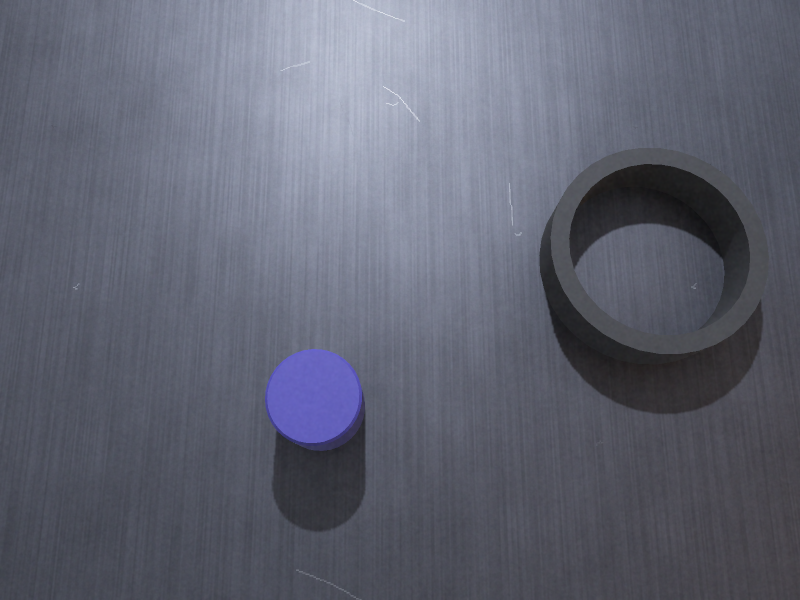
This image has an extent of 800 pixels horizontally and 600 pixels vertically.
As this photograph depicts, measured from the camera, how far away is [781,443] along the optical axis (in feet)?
0.997

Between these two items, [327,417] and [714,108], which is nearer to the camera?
[327,417]

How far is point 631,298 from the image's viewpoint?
32.0 cm

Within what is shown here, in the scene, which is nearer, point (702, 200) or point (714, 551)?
point (714, 551)

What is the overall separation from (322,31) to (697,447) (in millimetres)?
260

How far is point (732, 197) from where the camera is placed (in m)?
0.307

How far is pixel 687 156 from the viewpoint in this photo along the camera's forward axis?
0.312m

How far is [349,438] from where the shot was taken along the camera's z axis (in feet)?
0.973

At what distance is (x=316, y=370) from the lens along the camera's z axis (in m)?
0.275

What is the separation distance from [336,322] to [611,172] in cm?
13.6

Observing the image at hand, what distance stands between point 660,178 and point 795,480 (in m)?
0.141

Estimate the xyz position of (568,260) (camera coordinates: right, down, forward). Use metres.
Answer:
(0.070, -0.016, 0.299)

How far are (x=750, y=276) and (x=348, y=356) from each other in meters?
0.172

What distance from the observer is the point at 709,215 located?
324mm

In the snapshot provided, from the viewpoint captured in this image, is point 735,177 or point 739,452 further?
point 735,177

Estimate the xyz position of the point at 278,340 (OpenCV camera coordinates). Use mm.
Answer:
(-53, 18, 313)

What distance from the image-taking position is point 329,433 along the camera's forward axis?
26.9 cm
